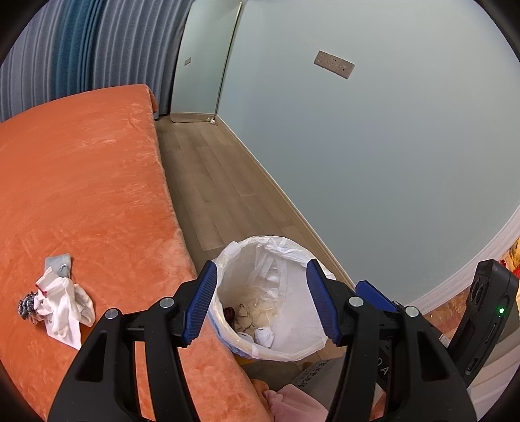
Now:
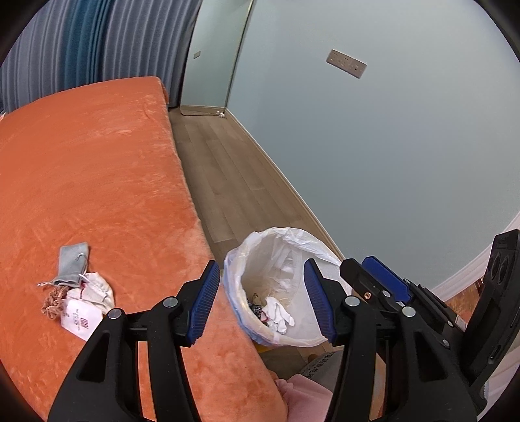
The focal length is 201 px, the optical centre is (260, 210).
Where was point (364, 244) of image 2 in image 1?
[358, 249]
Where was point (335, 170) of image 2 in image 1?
[326, 173]
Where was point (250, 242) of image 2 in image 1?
[229, 253]
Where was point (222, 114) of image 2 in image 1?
[212, 121]
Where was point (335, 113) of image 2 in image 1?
[324, 115]
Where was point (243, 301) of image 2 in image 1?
[220, 314]
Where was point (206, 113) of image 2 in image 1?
[196, 119]
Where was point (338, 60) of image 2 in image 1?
[326, 61]
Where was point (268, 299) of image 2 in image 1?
[254, 309]
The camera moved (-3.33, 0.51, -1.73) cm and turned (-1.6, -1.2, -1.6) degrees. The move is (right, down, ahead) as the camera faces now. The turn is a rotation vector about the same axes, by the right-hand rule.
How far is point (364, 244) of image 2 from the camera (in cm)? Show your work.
Same point in image 1: (358, 249)
Lens distortion: too large to triangulate
Estimated depth ≈ 93.8 cm
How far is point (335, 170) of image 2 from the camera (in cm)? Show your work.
Same point in image 1: (326, 173)
Lens distortion: small
Without the rotation = (326, 173) rotated by (1.6, 1.2, 1.6) degrees = (332, 169)
Parallax in x = 332 - 335 = -3 px, too small to triangulate
Estimated depth ≈ 101.5 cm
